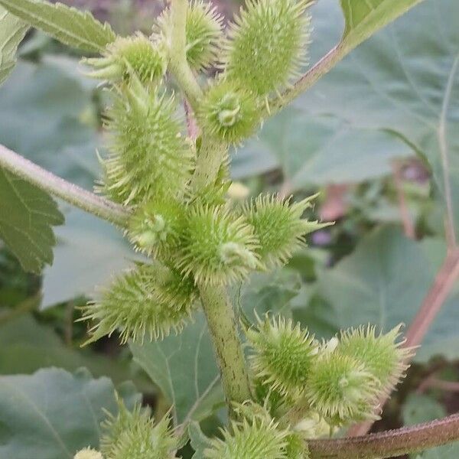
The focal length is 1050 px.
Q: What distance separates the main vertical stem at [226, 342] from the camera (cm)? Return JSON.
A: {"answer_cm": 19.9}
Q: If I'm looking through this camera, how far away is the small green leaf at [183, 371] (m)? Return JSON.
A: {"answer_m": 0.257}
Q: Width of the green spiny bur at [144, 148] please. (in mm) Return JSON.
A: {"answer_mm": 14}
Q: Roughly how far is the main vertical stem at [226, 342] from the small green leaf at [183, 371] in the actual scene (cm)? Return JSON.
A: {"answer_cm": 6.1}
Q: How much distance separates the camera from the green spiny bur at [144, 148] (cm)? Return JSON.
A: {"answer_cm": 18.3}
